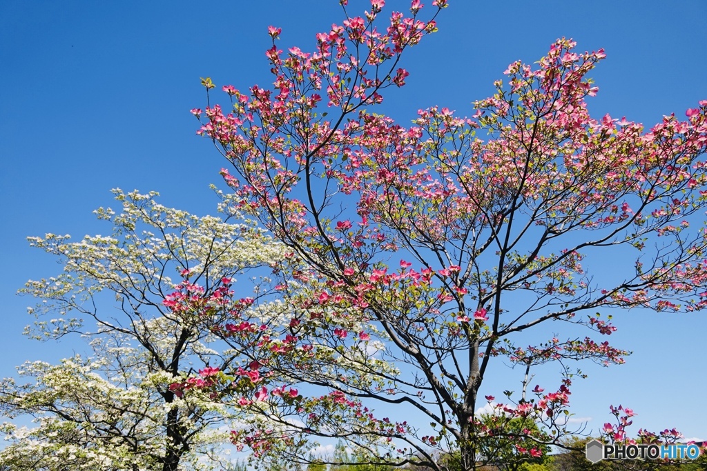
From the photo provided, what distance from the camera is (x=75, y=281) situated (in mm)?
12320

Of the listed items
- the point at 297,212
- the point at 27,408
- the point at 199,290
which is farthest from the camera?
the point at 27,408

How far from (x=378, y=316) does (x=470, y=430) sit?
6.53 ft

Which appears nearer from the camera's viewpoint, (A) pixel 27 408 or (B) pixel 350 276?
(B) pixel 350 276

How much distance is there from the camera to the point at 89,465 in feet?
28.9

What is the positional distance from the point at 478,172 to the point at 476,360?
3180 millimetres

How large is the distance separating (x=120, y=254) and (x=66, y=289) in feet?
6.29

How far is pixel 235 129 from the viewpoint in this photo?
543 cm

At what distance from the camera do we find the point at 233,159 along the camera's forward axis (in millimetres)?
5547

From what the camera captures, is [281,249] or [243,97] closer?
[243,97]

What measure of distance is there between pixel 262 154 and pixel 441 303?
3.18m

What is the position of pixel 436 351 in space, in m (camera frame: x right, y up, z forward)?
(1.10, -1.54, 5.34)

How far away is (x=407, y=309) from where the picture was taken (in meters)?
5.09

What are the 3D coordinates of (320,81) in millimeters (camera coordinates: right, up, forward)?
(-414, 1912, 4961)

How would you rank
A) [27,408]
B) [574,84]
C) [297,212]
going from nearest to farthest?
1. [574,84]
2. [297,212]
3. [27,408]

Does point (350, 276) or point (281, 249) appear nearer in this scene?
point (350, 276)

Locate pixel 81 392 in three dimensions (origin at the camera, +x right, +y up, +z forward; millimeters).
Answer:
(-6755, -3914, 9977)

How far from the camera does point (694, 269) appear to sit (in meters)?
5.88

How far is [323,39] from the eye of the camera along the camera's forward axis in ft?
15.7

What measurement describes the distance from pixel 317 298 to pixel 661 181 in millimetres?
4981

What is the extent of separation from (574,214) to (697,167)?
5.30ft

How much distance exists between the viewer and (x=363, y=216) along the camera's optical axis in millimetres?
7027

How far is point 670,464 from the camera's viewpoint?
5145mm
